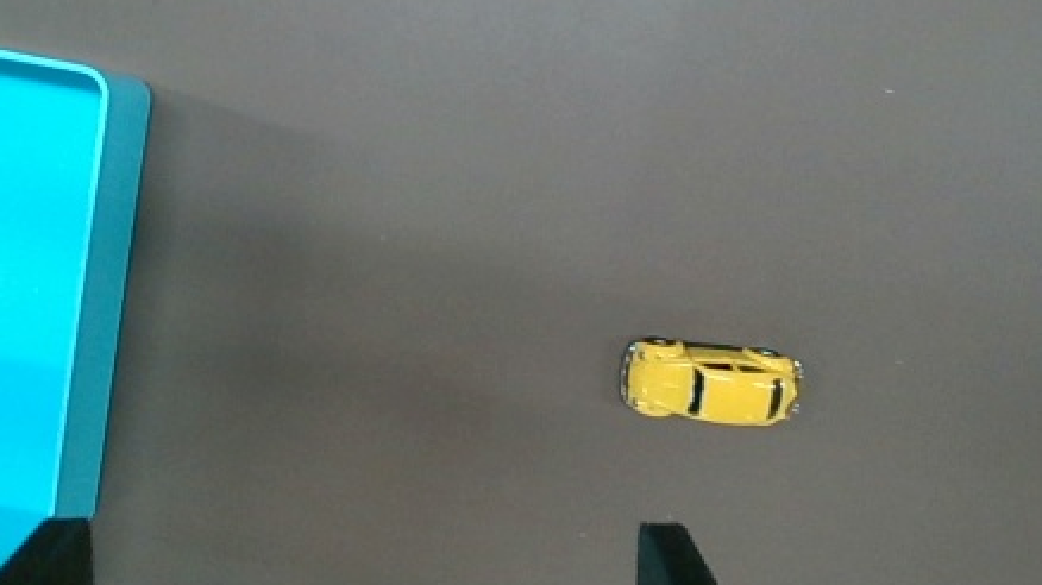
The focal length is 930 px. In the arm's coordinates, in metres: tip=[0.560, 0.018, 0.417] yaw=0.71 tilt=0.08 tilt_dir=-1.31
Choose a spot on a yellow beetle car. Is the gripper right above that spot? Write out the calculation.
Yellow beetle car: at (691, 379)
Where the gripper would land: (434, 182)
Offset right in the image ≈ 0.156 m
Offset up in the image ≈ -0.118 m
Image right, in the arm's axes = (cos(yaw), sin(yaw)) = (cos(0.71), sin(0.71)) = (0.758, 0.652)
Image up, in the arm's axes = (-sin(yaw), cos(yaw)) = (-0.652, 0.758)
Move = offset right × image right + offset up × image up = 0.156 × (0.758, 0.652) + (-0.118) × (-0.652, 0.758) = (0.195, 0.012) m
New position = tip + move = (0.560, 0.018) + (0.195, 0.012) = (0.755, 0.030) m
Distance to move = √(0.195² + 0.012²) = 0.195 m
Lined up (within 0.02 m)? 0.195 ≥ 0.02, so no
